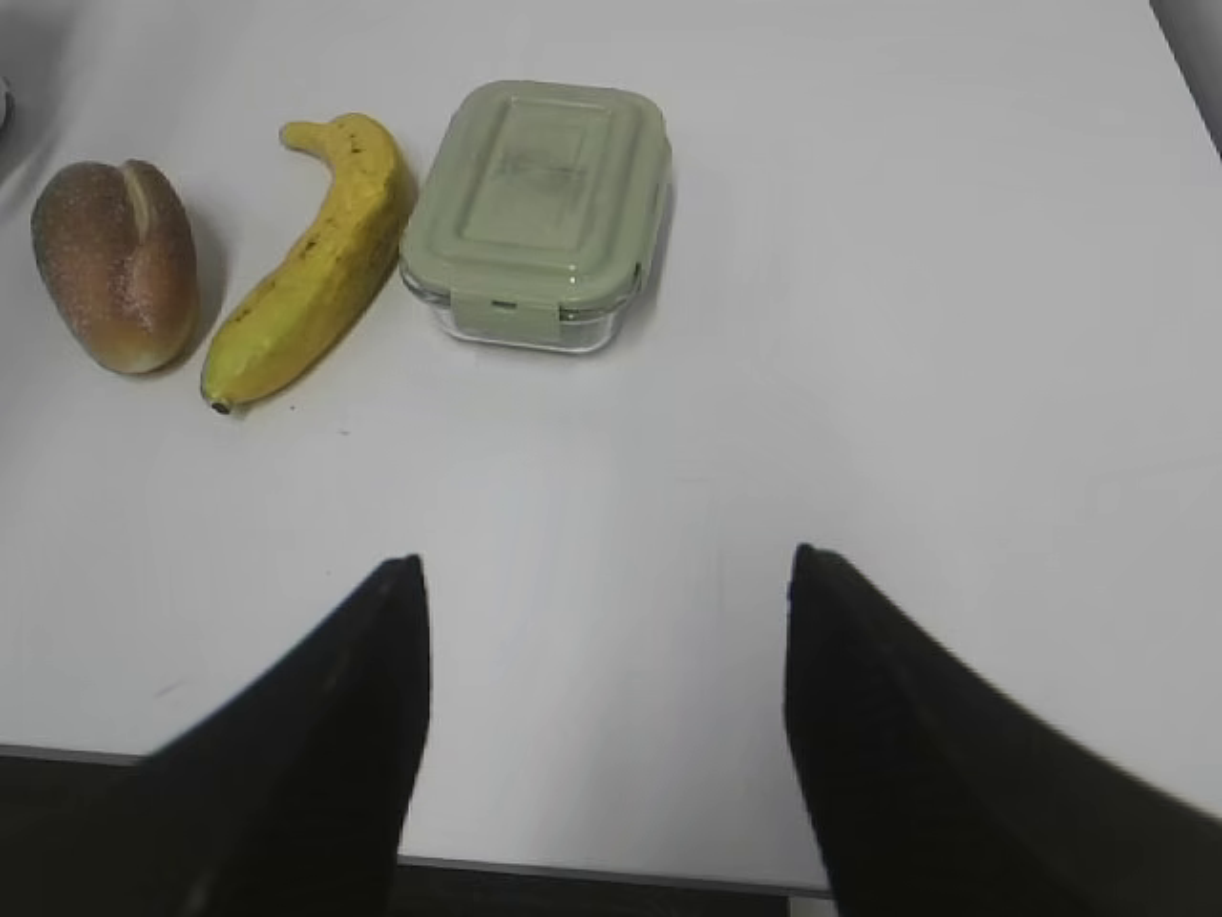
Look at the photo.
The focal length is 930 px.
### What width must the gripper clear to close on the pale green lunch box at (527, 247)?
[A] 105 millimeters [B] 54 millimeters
A

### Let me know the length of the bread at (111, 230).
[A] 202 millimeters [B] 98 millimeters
B

